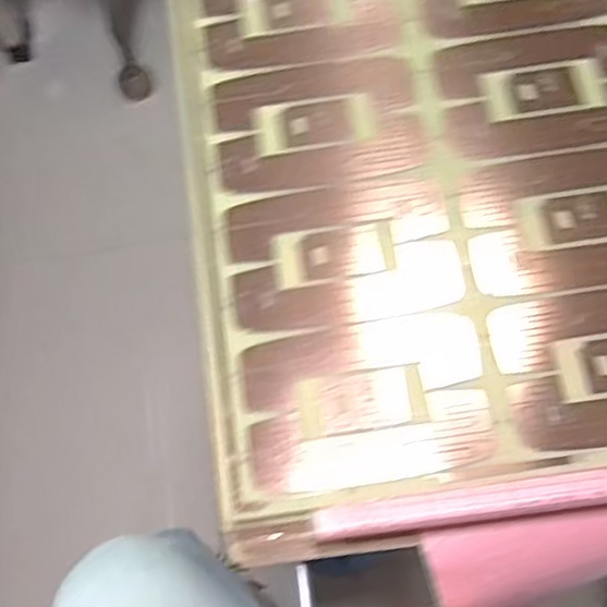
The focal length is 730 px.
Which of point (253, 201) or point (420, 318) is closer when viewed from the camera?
point (420, 318)

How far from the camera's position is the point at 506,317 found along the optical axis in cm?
45.1

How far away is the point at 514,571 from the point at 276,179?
299 millimetres

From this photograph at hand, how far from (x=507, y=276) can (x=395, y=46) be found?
19.3 cm

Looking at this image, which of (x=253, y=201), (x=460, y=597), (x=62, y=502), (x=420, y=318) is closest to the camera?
(x=460, y=597)

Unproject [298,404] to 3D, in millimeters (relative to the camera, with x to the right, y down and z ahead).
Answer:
(-3, 63, 438)

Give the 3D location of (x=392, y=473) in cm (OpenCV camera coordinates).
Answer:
(5.2, 9.9, 40.9)

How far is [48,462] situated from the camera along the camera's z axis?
0.971 metres

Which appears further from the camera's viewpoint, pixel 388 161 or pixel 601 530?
pixel 388 161

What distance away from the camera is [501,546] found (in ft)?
1.351

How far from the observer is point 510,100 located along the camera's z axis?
0.527m

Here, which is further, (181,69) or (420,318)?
(181,69)

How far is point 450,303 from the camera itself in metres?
0.458

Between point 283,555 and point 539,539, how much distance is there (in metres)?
0.155

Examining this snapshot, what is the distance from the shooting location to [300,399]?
440 mm

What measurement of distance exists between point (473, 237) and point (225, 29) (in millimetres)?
243

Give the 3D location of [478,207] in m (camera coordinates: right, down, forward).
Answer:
(0.114, -0.058, 0.489)

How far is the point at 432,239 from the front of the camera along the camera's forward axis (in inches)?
19.05

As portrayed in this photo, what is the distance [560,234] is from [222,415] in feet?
0.798

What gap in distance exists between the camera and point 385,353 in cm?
44.6

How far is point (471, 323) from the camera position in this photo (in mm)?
450

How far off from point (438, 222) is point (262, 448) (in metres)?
0.187

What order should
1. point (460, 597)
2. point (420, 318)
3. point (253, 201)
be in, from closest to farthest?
point (460, 597)
point (420, 318)
point (253, 201)
